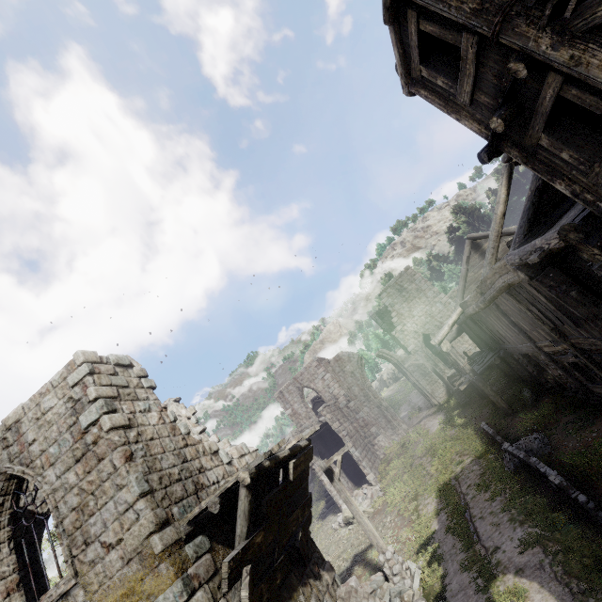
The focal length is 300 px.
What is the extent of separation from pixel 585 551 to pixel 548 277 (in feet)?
20.8

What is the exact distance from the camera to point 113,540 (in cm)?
625

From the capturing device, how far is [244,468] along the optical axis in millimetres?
6559

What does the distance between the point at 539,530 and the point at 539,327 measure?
19.5 ft

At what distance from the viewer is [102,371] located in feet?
26.5

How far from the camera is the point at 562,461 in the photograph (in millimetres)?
9953

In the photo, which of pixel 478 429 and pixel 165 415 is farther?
pixel 478 429

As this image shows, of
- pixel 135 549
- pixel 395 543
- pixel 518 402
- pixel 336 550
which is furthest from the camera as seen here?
pixel 336 550

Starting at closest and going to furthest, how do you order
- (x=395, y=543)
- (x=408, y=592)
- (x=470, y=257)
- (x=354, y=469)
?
(x=408, y=592) < (x=395, y=543) < (x=470, y=257) < (x=354, y=469)

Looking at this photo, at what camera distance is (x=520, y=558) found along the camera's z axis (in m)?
7.86

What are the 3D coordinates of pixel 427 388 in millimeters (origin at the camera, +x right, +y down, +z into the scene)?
(11316, 7866, 26922)

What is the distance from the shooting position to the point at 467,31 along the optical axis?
197 inches

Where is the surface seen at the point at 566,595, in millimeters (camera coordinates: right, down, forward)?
(5518, 6123, 6250)

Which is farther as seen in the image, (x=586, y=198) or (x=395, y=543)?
(x=395, y=543)

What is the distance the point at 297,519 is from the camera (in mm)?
9102

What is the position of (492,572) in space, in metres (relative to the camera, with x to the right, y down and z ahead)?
(5.09, 7.22, 8.01)

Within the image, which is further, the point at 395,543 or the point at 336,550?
the point at 336,550

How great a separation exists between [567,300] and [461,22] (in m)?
6.46

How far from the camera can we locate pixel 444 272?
2862 inches

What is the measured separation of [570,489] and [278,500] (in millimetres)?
7534

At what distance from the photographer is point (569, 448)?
10.2 metres

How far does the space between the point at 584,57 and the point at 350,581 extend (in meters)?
15.8

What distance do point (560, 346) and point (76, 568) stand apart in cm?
1429
